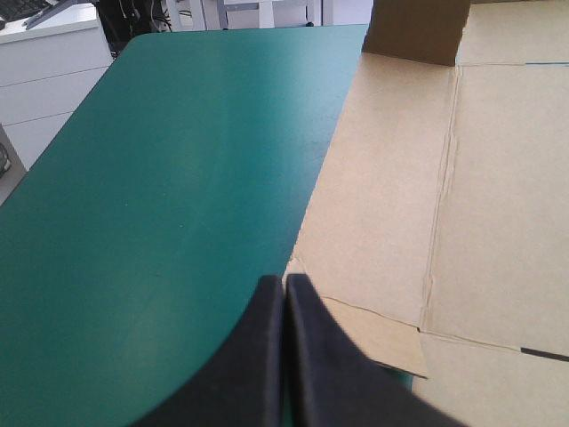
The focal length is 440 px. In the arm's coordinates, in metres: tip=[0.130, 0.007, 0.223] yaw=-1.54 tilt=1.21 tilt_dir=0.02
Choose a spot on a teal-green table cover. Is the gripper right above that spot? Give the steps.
Teal-green table cover: pixel (160, 178)
Where the gripper would land: below the picture
Offset right in the picture ≈ -0.117 m
Offset up in the picture ≈ 0.270 m
Picture right, in the arm's axes = (cos(yaw), sin(yaw)) = (cos(-1.54), sin(-1.54)) = (0.031, -1.000)
Picture up, in the arm's axes = (-sin(yaw), cos(yaw)) = (1.000, 0.031)
Move = offset right × picture right + offset up × picture up = -0.117 × (0.031, -1.000) + 0.270 × (1.000, 0.031) = (0.266, 0.125) m
New position = tip + move = (0.130, 0.007) + (0.266, 0.125) = (0.396, 0.132) m
Distance to move = √(0.266² + 0.125²) = 0.294 m
Lined up (within 0.02 m)? 0.294 ≥ 0.02, so no
